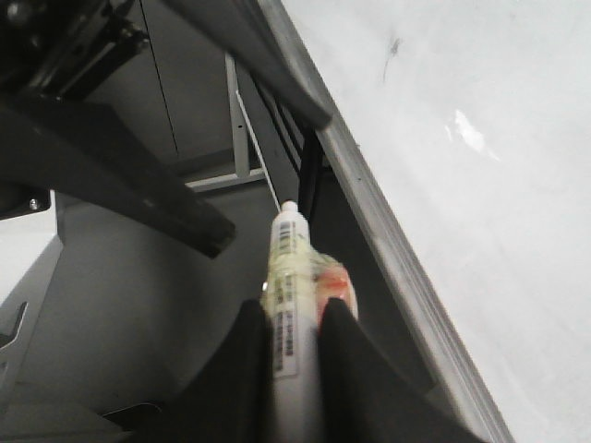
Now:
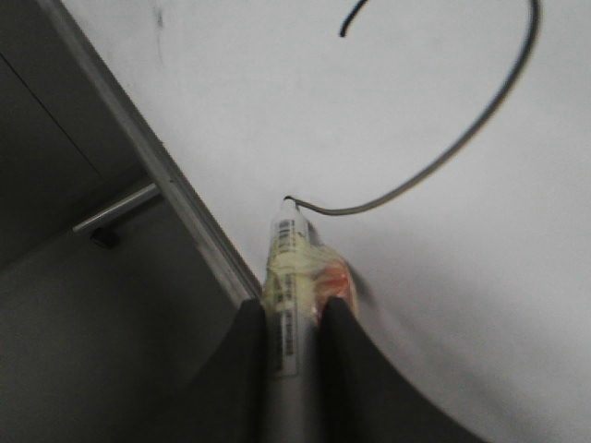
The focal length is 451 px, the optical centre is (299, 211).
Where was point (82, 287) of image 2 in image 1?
[125, 249]
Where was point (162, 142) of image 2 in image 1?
[358, 145]
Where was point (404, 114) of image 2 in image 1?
out of view
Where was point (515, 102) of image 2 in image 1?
out of view
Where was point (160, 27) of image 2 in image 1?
[392, 53]
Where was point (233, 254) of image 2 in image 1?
[409, 254]
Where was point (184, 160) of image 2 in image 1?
[379, 164]
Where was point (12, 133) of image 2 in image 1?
[124, 92]
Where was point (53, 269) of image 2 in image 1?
[104, 224]
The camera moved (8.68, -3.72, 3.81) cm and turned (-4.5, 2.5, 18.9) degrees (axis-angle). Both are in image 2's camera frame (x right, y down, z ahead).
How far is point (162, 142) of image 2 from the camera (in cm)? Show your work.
In image 1: (358, 145)
Lens distortion: small
Corrected for the turn = (358, 145) rotated by (4.5, -2.5, -18.9) degrees = (309, 97)
Parallax in x = 309 − 162 = 147 px
Pixels from centre = 309 − 299 = 10 px
Depth = (focal length × move right − pixels from centre × move ahead) / parallax = (451 × 8.68 − 10 × 3.81) / 147 = (3914.68 − 38.1) / 147 = 3876.58 / 147 = 26.4 cm
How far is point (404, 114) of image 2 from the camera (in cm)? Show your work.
In image 1: out of view, so can't triangulate
Estimated depth ≈ 16.0 cm
